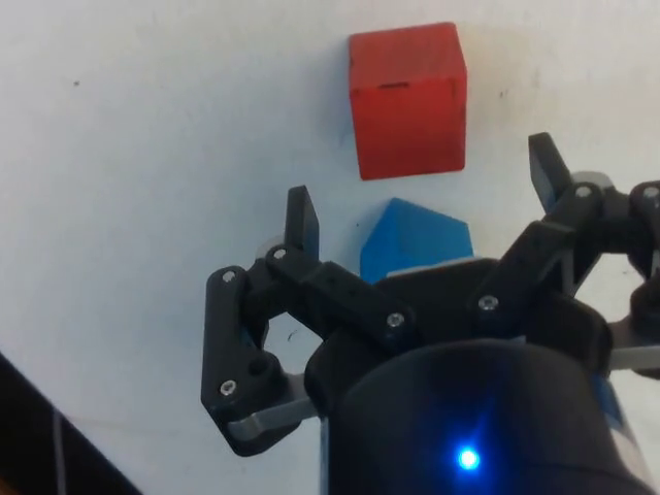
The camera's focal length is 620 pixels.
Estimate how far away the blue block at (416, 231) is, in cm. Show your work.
True span: about 6.1 cm
Edge pixels: (361, 246), (459, 220)
Span in the image = sqrt((459 - 361)^2 + (246 - 220)^2) = 101 px
Distance = focal length * true span / span in the image = 620 * 6.1 / 101 = 37.4 cm
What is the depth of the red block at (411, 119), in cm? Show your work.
True span: about 6.7 cm
Edge pixels: (402, 28), (417, 174)
Span in the image = sqrt((417 - 402)^2 + (174 - 28)^2) = 147 px
Distance = focal length * true span / span in the image = 620 * 6.7 / 147 = 28.3 cm
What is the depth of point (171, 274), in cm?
41.6
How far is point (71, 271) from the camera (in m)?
0.42
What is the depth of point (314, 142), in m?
0.34
